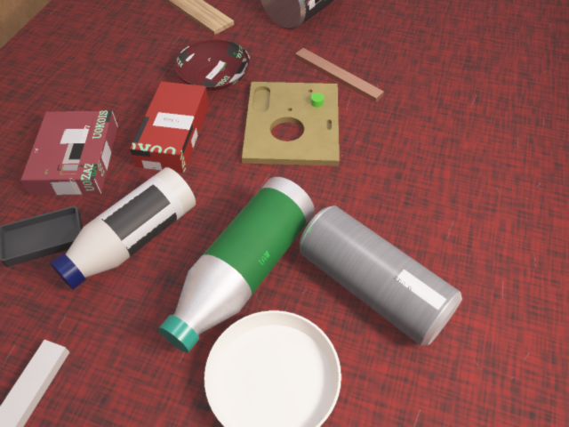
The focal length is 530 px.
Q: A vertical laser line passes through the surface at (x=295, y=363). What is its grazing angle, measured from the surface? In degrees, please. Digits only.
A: 90
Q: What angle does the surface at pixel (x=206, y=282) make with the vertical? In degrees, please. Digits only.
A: 67
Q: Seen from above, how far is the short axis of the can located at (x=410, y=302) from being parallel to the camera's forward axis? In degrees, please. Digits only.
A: 42
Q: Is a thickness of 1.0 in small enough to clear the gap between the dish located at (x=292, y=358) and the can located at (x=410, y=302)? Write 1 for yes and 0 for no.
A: 1
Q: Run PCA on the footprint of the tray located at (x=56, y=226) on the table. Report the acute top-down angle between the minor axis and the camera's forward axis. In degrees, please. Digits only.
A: 20
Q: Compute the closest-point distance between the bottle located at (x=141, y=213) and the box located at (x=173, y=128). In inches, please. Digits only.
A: 0.9
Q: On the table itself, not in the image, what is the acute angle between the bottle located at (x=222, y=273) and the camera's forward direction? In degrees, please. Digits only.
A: 34
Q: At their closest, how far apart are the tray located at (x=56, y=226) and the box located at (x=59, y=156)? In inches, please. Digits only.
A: 0.9
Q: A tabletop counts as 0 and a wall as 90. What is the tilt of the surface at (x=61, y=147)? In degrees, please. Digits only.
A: 0
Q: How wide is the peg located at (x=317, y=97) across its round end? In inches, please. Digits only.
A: 0.6
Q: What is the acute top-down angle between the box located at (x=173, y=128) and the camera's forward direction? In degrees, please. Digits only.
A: 10
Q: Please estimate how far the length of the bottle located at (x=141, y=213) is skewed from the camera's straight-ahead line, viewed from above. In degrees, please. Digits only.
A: 43
